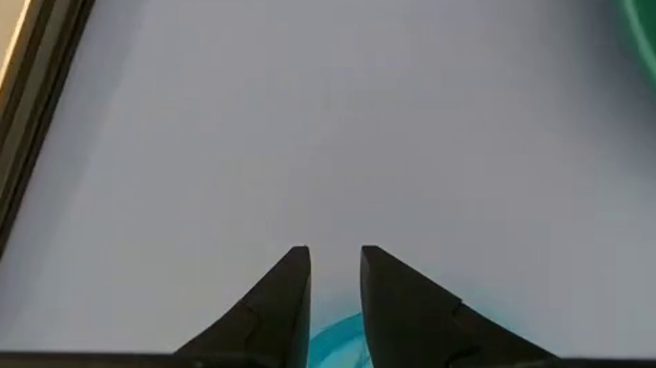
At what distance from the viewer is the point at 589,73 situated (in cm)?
21.7

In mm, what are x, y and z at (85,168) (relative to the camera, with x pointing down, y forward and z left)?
(-8, 231, 132)

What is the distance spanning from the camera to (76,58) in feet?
0.735

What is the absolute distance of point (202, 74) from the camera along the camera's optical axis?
0.224 meters

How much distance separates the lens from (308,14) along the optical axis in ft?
0.720

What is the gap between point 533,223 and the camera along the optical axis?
0.741 feet

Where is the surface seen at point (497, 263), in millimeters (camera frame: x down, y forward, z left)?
(40, 229, -84)

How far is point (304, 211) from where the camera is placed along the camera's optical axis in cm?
22.9

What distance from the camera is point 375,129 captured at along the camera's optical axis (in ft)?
0.735

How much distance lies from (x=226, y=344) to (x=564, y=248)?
8.34 inches

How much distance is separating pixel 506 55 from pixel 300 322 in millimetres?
191

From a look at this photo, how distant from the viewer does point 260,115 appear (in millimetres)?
225

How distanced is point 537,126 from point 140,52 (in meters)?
0.202

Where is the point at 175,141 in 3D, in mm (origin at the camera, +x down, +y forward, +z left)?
(-22, 228, 80)

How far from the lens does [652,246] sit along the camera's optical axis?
0.224 meters

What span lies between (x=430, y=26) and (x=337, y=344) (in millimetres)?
167

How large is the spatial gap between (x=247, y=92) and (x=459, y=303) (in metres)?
0.174

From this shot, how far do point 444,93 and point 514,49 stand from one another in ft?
0.123
